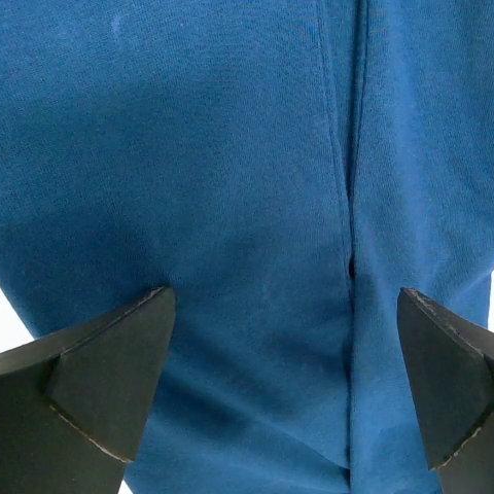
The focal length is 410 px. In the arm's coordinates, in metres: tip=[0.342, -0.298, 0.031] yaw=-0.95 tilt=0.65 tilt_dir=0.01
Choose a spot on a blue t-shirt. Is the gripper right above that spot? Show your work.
Blue t-shirt: pixel (233, 154)
Going straight down, the gripper lands at: (275, 288)
Offset right in the image ≈ -0.014 m
Offset up in the image ≈ 0.052 m
Image right, in the arm's axes = (cos(yaw), sin(yaw)) = (cos(-0.95), sin(-0.95)) = (0.582, -0.813)
Image up, in the arm's axes = (-sin(yaw), cos(yaw)) = (0.813, 0.582)
Move = offset right × image right + offset up × image up = -0.014 × (0.582, -0.813) + 0.052 × (0.813, 0.582) = (0.034, 0.042) m
New position = tip + move = (0.342, -0.298) + (0.034, 0.042) = (0.376, -0.256) m
Length of the move = √(0.034² + 0.042²) = 0.054 m
Lined up (within 0.02 m)? 0.054 ≥ 0.02, so no
